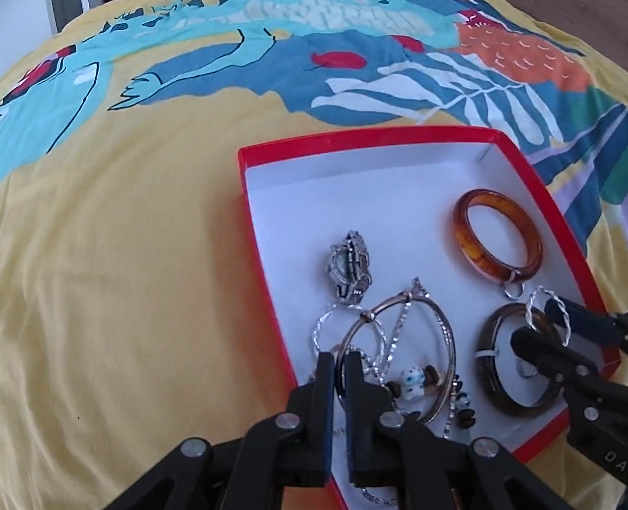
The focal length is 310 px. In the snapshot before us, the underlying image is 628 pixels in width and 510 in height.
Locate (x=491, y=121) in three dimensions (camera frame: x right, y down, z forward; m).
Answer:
(0.191, -0.153, 0.271)

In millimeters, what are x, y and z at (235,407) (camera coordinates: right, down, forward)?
(-39, 72, 129)

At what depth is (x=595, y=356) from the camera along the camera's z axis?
0.383ft

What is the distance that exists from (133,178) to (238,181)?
83 millimetres

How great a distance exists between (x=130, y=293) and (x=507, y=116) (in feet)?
1.315

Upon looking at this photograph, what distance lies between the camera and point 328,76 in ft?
0.877

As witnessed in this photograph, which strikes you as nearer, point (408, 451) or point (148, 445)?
point (408, 451)

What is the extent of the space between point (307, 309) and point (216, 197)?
0.092 metres

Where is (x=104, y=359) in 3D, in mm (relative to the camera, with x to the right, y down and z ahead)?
(-117, 53, 131)

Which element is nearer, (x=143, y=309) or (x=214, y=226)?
(x=143, y=309)

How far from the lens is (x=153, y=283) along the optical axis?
0.508ft

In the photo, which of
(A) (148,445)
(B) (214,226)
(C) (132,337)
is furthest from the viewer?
(B) (214,226)

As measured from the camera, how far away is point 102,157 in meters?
0.200

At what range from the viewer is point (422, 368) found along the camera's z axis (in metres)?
0.144

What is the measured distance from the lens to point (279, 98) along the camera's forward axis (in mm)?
239

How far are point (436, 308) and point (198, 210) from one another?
0.498 ft

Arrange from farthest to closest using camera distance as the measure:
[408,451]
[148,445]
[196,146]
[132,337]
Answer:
1. [196,146]
2. [132,337]
3. [148,445]
4. [408,451]

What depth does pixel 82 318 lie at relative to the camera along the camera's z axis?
5.52 inches

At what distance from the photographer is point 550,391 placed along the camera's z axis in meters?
0.136

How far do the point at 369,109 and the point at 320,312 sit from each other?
0.605 ft

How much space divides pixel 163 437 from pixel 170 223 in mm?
123

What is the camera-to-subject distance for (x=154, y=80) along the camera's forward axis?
26.0cm

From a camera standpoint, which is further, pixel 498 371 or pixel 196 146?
pixel 196 146
